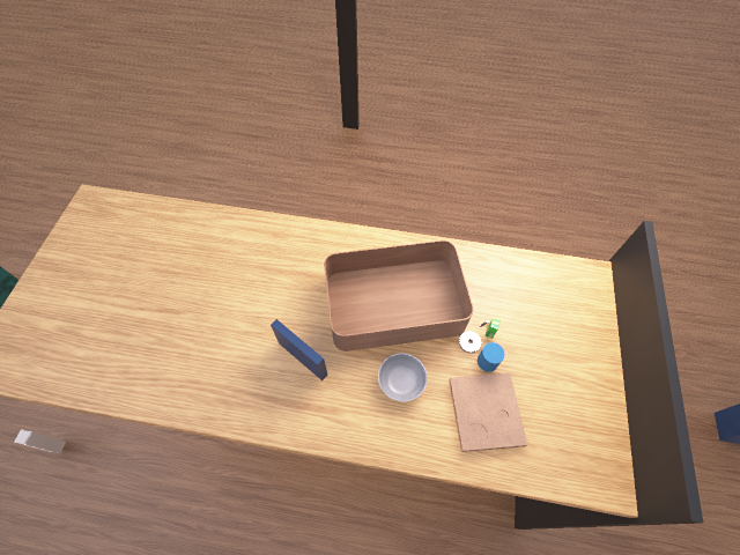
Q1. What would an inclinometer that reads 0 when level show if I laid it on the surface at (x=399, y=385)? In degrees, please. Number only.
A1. 1

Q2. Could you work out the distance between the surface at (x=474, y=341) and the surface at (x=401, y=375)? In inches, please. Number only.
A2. 7.8

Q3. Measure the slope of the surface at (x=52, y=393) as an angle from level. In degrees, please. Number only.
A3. 0

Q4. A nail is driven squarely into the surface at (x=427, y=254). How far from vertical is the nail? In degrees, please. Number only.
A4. 90

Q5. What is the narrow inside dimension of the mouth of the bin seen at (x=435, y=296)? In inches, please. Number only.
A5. 8.6

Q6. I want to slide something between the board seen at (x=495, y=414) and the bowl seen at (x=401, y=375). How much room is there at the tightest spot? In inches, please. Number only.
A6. 2.2

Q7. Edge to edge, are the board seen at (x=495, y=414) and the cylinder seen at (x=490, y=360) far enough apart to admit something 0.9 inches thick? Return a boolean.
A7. False

